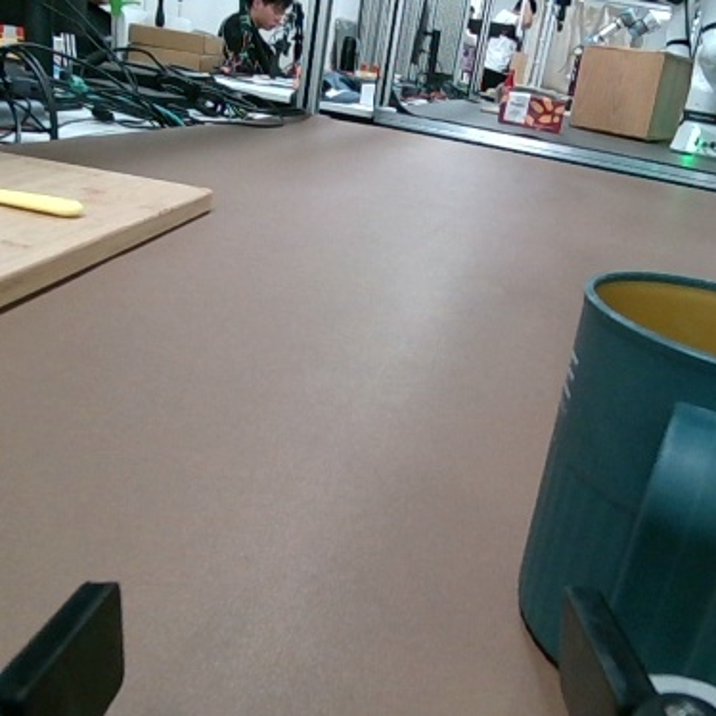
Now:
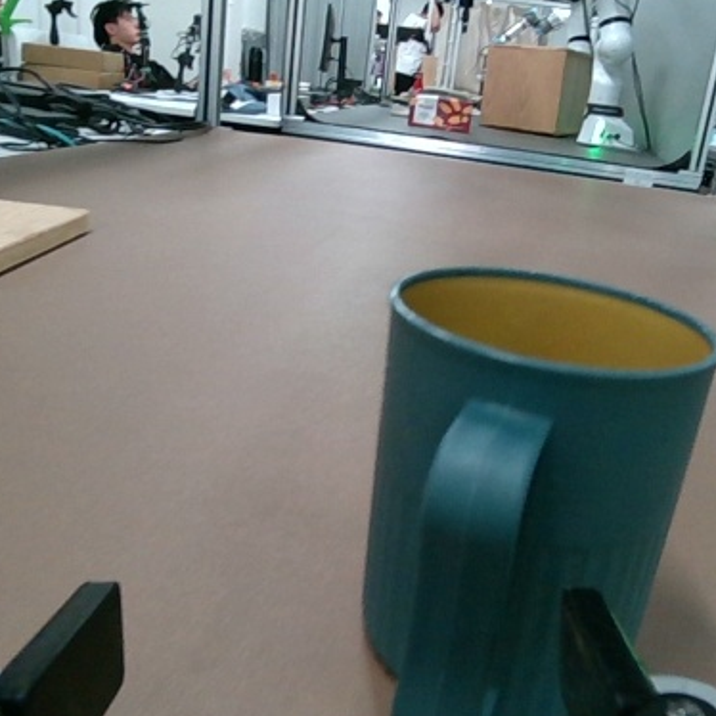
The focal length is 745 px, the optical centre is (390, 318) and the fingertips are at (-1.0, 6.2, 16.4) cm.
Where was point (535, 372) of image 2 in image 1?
out of view
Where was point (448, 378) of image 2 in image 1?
[655, 379]
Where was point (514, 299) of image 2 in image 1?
[693, 307]
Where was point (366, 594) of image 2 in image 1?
[527, 584]
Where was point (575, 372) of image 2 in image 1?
out of view
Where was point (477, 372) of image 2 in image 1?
[688, 376]
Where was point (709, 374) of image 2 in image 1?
out of view
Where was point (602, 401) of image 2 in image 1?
out of view
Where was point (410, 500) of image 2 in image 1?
[602, 496]
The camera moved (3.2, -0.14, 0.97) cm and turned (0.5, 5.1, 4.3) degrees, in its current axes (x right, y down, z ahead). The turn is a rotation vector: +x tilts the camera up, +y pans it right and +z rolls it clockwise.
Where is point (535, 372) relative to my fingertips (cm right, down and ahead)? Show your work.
Same point in image 1: out of view, so can't triangulate
Depth ≈ 14.6 cm
Right of the camera = (x - centre x) * depth / focal length = (535 - 390) * 14.6 / 745 = 2.8 cm
Down from the camera = (y - centre y) * depth / focal length = (372 - 318) * 14.6 / 745 = 1.1 cm
Offset = (right, down, depth) - fingertips = (2.8, 1.1, 14.6) - (-1.0, 6.2, 16.4) = (3.8, -5.1, -1.8) cm
Between the fingers? no
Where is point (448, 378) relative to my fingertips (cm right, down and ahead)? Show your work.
Same point in image 1: (655, 379)
Lens distortion: small
With the camera's turn undone = (655, 379) rotated by (-0.5, -5.1, -4.3) degrees = (587, 367)
Disparity in x = 587 - 448 = 139 px
Pixels from centre = 587 - 390 = 197 px
Depth = (focal length * move right - pixels from centre * move ahead) / disparity = (745 * 3.2 - 197 * 0.97) / 139 = (2384 - 191.09) / 139 = 2192.91 / 139 = 15.8 cm
Right of the camera = (x - centre x) * depth / focal length = (448 - 390) * 15.8 / 745 = 1.2 cm
Down from the camera = (y - centre y) * depth / focal length = (378 - 318) * 15.8 / 745 = 1.3 cm
Offset = (right, down, depth) - fingertips = (1.2, 1.3, 15.8) - (-1.0, 6.2, 16.4) = (2.2, -4.9, -0.6) cm
Between the fingers? no
